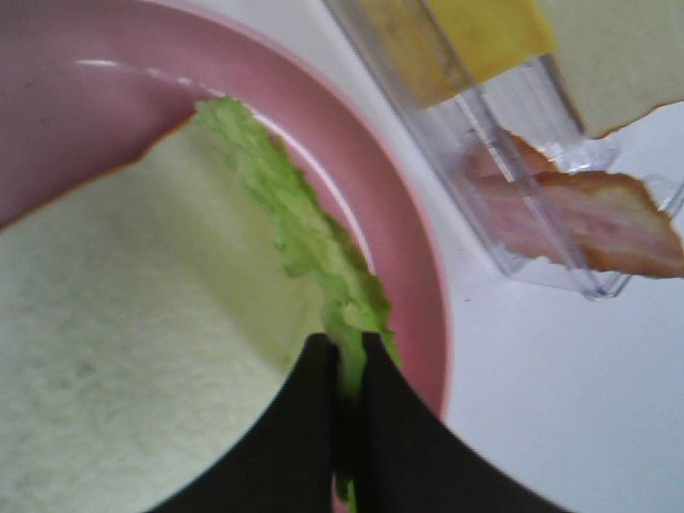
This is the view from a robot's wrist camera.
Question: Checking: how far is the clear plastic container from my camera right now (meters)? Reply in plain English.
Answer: Close to 0.272 m.

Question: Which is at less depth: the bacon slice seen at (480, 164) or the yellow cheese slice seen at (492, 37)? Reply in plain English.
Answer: Closer: the yellow cheese slice

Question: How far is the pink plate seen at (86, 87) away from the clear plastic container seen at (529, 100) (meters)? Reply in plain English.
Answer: My estimate is 0.207 m.

